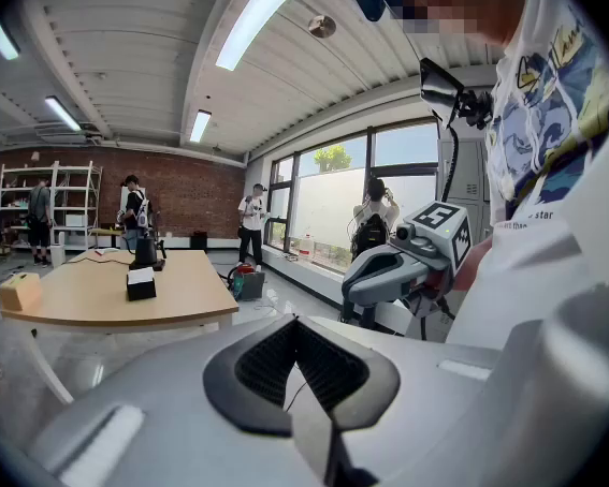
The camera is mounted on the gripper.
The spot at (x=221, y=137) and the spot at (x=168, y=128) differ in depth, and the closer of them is the spot at (x=168, y=128).
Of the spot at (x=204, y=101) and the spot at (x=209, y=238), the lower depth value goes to the spot at (x=204, y=101).
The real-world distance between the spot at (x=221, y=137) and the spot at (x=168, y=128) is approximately 1.22 m.
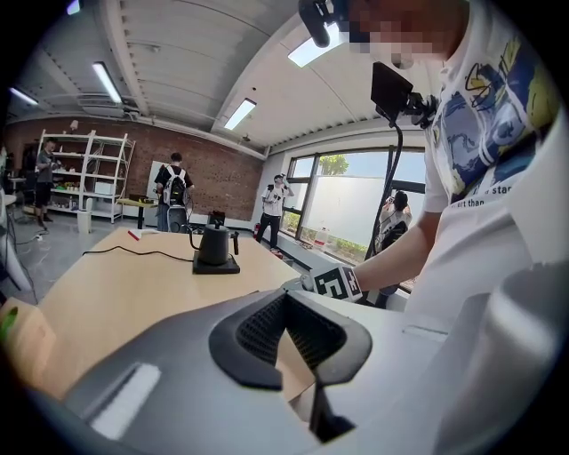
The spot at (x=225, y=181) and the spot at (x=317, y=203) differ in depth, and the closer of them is the spot at (x=317, y=203).
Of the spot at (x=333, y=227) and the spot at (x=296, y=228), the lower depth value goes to the spot at (x=333, y=227).
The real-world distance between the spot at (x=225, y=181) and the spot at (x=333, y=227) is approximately 3.24 m.
